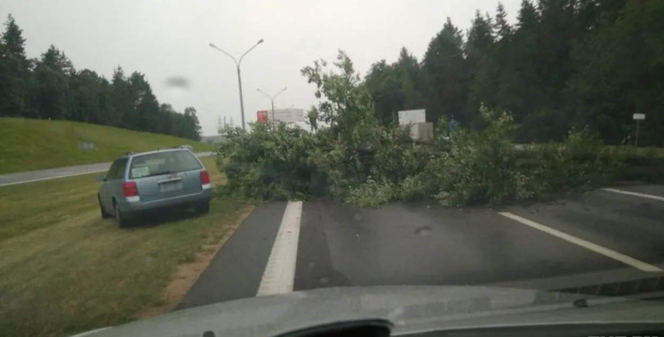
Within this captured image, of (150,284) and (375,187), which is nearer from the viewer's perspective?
(150,284)

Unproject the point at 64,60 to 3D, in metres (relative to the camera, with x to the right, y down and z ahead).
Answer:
(-7.12, -2.87, 16.14)

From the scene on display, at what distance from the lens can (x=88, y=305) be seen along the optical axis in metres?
5.98

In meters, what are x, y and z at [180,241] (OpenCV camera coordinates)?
(-2.35, 1.13, 9.38)

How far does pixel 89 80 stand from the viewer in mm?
16219

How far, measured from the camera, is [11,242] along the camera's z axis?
32.0 feet

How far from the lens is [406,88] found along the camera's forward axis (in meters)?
15.8

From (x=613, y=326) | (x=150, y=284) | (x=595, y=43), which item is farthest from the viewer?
(x=595, y=43)

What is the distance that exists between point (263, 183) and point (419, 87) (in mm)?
5167

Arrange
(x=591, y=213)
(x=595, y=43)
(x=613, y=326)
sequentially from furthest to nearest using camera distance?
1. (x=595, y=43)
2. (x=591, y=213)
3. (x=613, y=326)

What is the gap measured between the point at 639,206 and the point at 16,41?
1275 centimetres

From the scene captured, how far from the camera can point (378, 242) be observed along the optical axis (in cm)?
855

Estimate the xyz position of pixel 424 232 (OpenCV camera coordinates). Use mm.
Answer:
(1415, 973, 9250)

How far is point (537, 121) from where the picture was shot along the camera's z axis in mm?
14078

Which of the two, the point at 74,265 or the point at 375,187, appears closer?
the point at 74,265

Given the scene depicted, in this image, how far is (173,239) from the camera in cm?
964

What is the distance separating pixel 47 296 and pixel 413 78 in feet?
38.9

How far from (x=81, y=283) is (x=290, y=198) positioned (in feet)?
24.2

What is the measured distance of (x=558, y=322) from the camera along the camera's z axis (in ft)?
9.09

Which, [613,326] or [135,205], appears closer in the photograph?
[613,326]

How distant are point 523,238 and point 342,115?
6.47 m

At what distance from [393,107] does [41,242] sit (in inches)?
325

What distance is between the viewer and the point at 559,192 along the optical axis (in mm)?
12250
